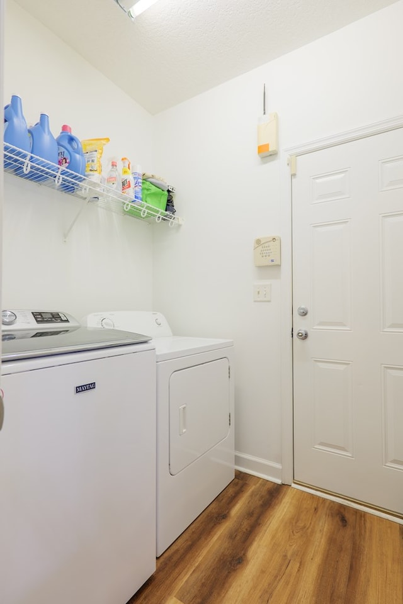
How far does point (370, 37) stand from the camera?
1.61 meters

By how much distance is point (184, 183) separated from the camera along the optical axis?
7.66ft

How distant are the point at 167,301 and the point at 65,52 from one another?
5.62 feet

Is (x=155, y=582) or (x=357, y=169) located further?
(x=357, y=169)

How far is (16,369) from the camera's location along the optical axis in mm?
770

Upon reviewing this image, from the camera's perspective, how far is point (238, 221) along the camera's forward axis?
2.05 metres

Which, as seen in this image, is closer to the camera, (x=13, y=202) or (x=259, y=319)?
(x=13, y=202)

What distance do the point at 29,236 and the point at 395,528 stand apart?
2390 mm

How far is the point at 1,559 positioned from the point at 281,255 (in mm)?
1767

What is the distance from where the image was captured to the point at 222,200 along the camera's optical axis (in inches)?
84.0

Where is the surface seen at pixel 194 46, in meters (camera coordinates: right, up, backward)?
(-0.04, 1.58, -1.85)

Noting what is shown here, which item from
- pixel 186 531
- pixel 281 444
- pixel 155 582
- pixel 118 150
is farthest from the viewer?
pixel 118 150

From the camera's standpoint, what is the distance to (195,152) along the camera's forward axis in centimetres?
228

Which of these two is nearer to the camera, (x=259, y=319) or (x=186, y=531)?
(x=186, y=531)

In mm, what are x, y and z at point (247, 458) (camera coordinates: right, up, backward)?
(302, -1041, -1975)

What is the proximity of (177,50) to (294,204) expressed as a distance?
1.22 metres

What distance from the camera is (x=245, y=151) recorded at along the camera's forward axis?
6.66ft

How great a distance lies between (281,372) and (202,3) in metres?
2.09

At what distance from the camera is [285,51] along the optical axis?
6.10 feet

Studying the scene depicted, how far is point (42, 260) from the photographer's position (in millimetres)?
1688

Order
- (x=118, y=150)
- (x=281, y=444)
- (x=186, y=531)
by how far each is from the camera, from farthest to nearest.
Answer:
(x=118, y=150)
(x=281, y=444)
(x=186, y=531)

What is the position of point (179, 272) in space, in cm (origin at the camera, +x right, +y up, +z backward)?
(-18, 24, -234)

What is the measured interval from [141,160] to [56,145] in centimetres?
98
